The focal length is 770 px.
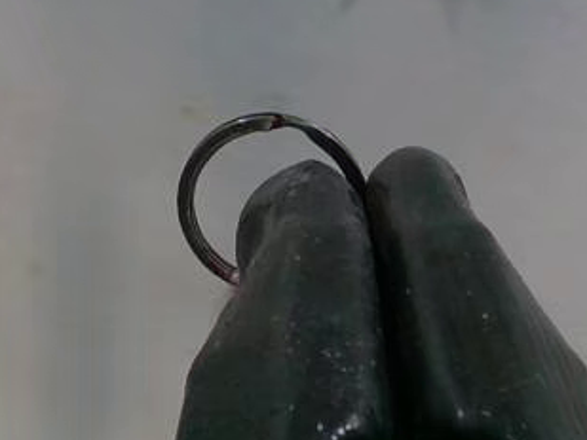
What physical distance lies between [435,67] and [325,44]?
8.4 cm

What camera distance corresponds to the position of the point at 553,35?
1.708 ft

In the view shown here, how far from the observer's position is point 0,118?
2.302ft

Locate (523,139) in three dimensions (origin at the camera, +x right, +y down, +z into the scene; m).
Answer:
(0.168, -0.060, 0.558)

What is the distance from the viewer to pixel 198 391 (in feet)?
0.21

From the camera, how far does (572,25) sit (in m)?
0.52

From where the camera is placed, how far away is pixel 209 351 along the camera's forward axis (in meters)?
0.07

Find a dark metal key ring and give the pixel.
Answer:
[209, 179]

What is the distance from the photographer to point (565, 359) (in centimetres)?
6.5

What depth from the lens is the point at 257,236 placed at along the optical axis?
8.4 cm

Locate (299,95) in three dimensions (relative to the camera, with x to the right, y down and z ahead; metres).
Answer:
(0.004, -0.098, 0.595)

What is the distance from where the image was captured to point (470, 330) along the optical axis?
0.210ft

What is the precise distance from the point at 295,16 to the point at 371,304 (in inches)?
20.72
